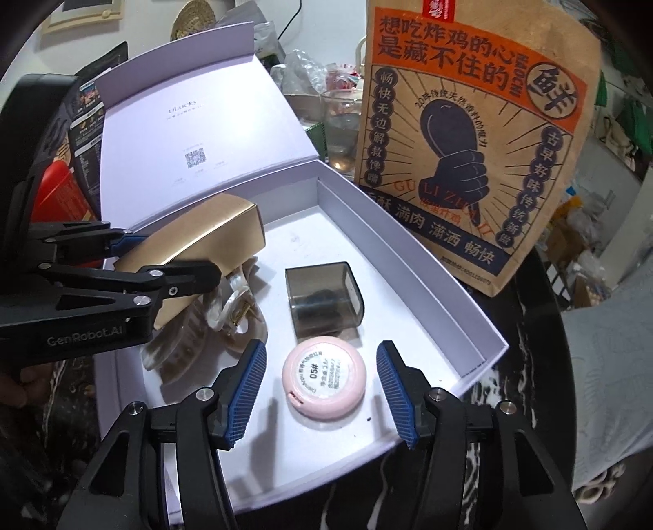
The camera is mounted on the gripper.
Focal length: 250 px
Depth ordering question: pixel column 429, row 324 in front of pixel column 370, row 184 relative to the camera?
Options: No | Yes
Yes
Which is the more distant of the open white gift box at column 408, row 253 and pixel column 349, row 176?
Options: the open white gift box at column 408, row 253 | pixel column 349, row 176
pixel column 349, row 176
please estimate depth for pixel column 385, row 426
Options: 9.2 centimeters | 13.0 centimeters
13.0 centimeters
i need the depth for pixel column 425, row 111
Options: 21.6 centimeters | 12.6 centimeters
12.6 centimeters
